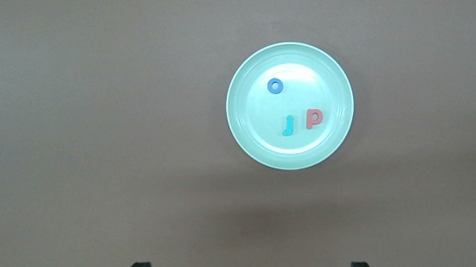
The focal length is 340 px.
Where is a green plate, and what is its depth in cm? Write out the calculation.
Location: (290, 104)
Edges: (226, 106), (353, 106)
Apparent size = 353 - 226 = 127 px
True size ≈ 19.8 cm
Depth = focal length * true size / apparent size = 340 * 19.8 / 127 = 53.0 cm
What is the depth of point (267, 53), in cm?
51.8
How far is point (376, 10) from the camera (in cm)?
52.3
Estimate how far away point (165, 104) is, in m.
0.548
